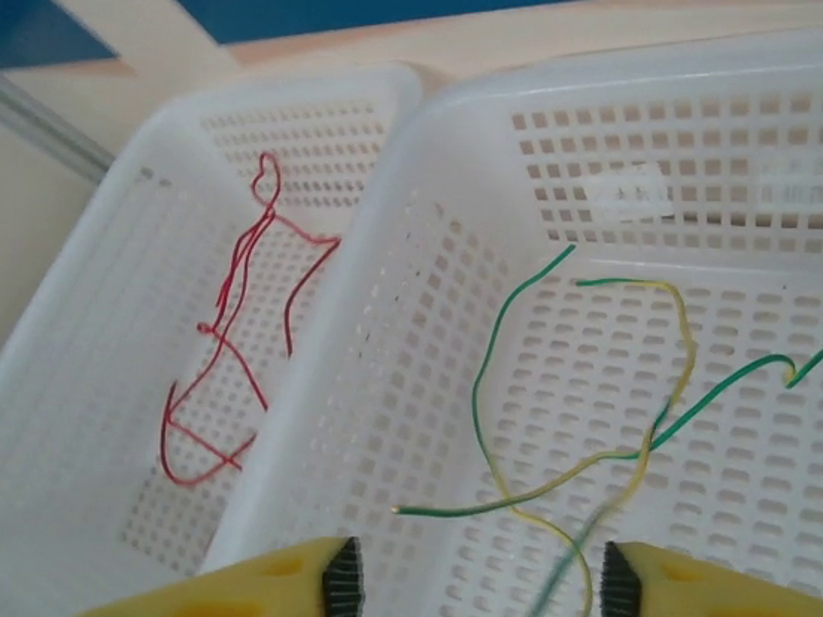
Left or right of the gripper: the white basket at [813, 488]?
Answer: Right.
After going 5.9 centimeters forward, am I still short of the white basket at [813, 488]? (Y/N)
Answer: Y.
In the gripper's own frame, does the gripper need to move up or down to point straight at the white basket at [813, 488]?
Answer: Down.
